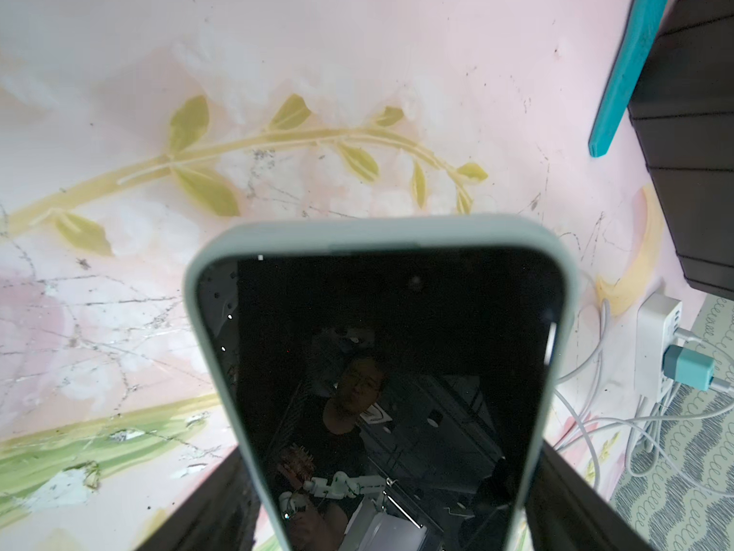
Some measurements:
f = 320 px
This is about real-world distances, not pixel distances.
Prompt: Tell me how far it is between the spot at pixel (648, 121) and the spot at pixel (222, 138). Round it.
Response: 14 in

Prompt: Tell me how far it is between the spot at pixel (298, 175) and the spot at pixel (646, 243). Round it.
Response: 17 in

Prompt: Tell me how far it is between the spot at pixel (393, 47) and the spot at pixel (94, 183). Round it.
Response: 6 in

Prompt: Can you tell me whether the spot at pixel (648, 121) or the spot at pixel (222, 138) is closer to the camera?
Response: The spot at pixel (222, 138)

Prompt: Which one's further back, the spot at pixel (298, 175) or the spot at pixel (94, 183)?
Response: The spot at pixel (298, 175)

